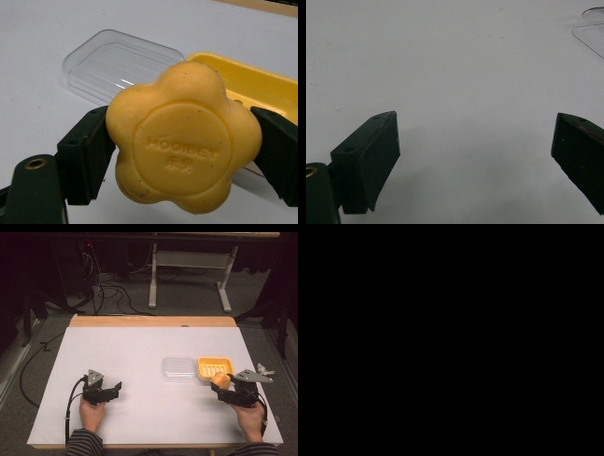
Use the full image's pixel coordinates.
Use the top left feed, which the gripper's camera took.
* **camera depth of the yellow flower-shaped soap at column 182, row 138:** 7.0 cm
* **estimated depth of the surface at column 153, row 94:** 7.2 cm
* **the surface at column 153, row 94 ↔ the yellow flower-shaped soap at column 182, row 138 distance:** 1.8 cm
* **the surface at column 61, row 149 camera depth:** 6.8 cm
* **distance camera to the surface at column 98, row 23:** 33.5 cm
